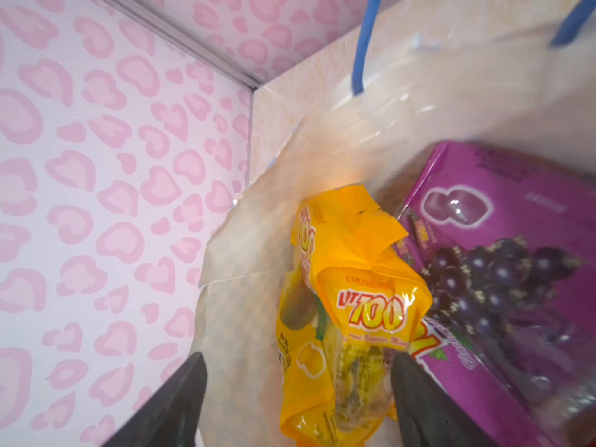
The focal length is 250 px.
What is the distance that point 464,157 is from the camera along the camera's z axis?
6.10 inches

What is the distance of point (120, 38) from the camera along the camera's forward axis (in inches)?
18.05

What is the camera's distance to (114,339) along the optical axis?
0.437 metres

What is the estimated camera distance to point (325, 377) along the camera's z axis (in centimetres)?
17.1

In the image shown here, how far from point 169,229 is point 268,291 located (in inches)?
13.73

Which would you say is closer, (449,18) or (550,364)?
(550,364)

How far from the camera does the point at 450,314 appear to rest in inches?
5.72

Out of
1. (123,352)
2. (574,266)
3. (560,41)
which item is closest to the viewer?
(560,41)

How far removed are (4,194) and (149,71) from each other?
1.004 feet

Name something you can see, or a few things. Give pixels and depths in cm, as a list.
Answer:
- purple grape packet (529,271): 12.0 cm

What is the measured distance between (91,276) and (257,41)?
1.802 ft

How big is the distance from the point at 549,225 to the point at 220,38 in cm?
64.8

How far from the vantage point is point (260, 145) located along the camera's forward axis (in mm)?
596

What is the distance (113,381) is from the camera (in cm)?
43.4

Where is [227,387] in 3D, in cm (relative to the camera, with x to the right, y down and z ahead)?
(-6.2, 13.4, 21.8)

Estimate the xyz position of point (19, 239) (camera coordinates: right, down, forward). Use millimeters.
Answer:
(-404, 22, 360)

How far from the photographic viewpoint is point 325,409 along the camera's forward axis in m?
0.158

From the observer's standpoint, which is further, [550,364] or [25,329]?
[25,329]
